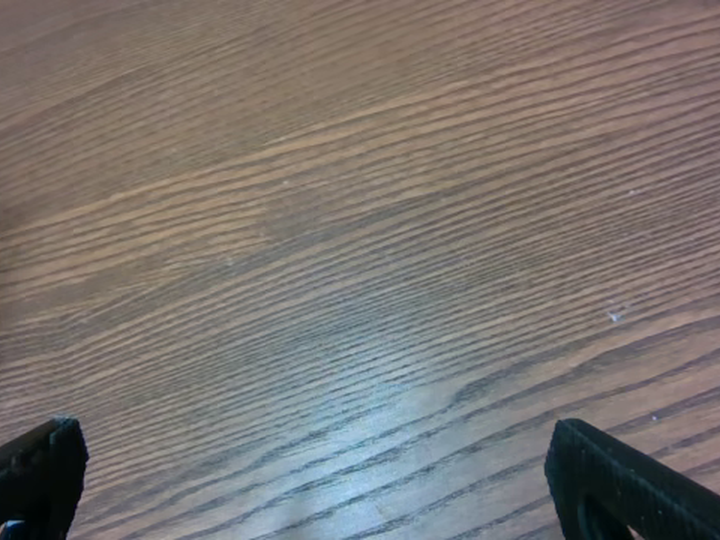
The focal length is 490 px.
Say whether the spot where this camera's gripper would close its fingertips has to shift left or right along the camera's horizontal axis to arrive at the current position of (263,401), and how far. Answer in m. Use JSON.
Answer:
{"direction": "left", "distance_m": 0.030}

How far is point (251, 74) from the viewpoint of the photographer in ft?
1.02

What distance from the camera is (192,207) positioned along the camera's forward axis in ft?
0.84

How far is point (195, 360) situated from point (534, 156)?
188 mm

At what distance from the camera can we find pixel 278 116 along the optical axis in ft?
0.94

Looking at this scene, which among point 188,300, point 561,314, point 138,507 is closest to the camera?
point 138,507

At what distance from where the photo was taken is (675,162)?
23.6 cm

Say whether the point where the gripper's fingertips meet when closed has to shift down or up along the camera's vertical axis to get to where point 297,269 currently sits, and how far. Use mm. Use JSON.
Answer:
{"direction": "up", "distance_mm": 35}

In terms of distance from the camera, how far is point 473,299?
21.2 centimetres

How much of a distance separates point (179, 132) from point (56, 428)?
24.4 cm

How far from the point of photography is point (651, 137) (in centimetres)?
24.5

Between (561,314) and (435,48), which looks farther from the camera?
(435,48)

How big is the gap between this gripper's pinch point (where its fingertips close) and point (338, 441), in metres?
0.10

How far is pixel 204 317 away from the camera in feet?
0.72

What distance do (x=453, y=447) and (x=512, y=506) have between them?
26 millimetres

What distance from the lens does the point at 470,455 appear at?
0.18m

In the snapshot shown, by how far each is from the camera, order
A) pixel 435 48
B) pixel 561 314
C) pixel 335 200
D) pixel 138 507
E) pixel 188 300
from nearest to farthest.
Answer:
1. pixel 138 507
2. pixel 561 314
3. pixel 188 300
4. pixel 335 200
5. pixel 435 48

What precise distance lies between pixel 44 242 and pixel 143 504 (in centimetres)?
16.1

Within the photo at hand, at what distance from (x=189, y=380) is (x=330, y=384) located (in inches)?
2.45

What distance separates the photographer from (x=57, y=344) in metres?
0.22

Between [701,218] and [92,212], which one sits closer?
[701,218]

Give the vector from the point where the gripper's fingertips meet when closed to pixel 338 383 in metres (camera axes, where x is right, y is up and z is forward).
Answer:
(0.001, -0.012, 0.104)

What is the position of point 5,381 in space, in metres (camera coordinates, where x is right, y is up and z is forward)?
(-0.169, -0.053, 0.214)

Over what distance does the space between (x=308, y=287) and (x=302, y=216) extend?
41mm

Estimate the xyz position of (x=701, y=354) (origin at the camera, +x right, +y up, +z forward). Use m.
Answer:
(0.124, -0.031, 0.191)

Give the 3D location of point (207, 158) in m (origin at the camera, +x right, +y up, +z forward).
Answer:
(-0.089, 0.065, 0.275)
